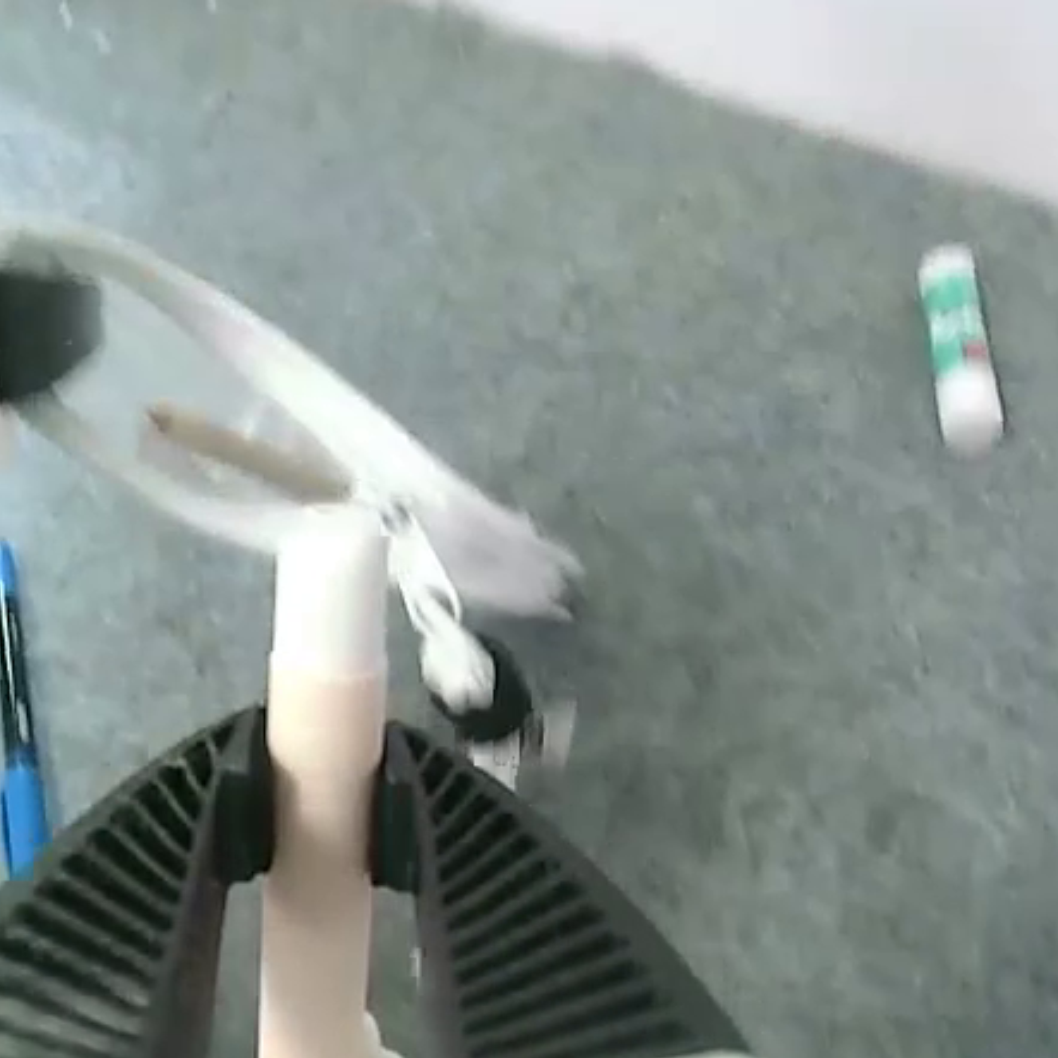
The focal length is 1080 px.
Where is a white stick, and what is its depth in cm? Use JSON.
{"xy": [326, 700], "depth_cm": 12.6}
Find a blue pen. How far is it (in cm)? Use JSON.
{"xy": [25, 815], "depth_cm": 39.8}
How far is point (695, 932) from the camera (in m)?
0.352
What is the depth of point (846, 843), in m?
0.361
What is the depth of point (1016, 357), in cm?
45.6
